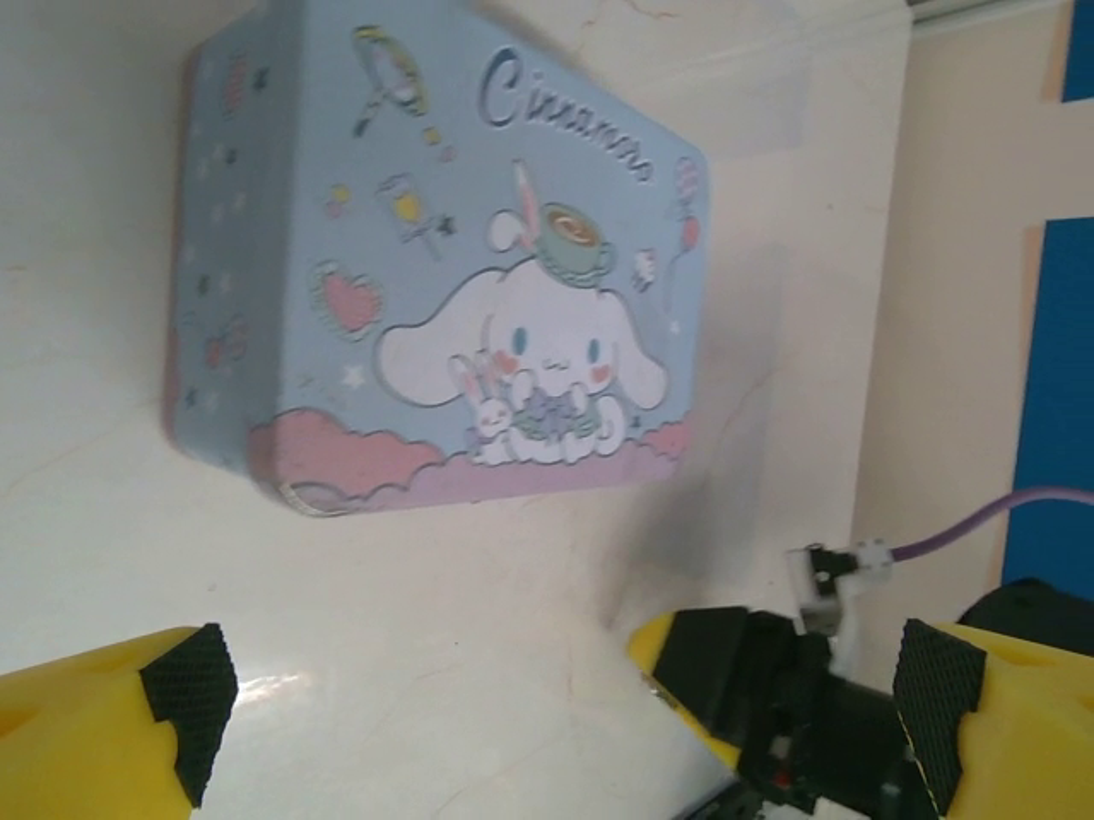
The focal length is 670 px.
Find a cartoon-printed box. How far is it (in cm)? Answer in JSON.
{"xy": [441, 260], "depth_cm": 17.1}
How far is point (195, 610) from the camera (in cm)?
20.7
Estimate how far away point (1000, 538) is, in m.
0.630
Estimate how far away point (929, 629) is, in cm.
8.6
